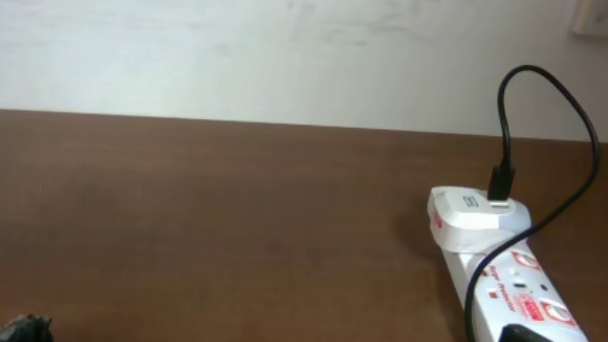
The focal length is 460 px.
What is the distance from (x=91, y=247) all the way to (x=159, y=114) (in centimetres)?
28.5

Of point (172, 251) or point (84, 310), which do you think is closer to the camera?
point (84, 310)

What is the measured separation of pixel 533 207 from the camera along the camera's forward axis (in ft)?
1.58

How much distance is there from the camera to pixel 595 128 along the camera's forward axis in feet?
2.08

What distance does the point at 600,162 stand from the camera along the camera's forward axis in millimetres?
588

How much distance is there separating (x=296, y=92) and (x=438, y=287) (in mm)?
331

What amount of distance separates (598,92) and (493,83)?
137mm

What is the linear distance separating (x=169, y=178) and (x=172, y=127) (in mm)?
135

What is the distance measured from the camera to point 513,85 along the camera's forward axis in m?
0.61

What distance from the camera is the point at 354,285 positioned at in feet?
1.18

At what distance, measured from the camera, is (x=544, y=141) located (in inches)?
25.17

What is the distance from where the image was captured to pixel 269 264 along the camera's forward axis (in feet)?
1.23

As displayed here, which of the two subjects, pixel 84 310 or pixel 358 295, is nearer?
pixel 84 310

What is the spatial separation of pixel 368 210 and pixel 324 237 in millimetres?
67

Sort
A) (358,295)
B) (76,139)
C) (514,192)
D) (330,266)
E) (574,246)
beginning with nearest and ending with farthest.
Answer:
(358,295) < (330,266) < (574,246) < (514,192) < (76,139)

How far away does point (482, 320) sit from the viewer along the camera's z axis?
0.31 meters

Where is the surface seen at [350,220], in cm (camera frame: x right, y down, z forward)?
(4.3, 4.7, 44.0)

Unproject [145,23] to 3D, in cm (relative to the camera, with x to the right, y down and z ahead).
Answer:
(-19.8, -18.4, 56.5)

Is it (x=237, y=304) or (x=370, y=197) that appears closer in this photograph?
(x=237, y=304)

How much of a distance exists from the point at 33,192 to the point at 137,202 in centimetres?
10.7

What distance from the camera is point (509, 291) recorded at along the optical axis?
32.8 cm

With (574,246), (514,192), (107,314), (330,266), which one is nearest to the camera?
(107,314)

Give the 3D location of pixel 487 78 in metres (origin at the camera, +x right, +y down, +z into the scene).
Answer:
(0.234, -0.118, 0.603)
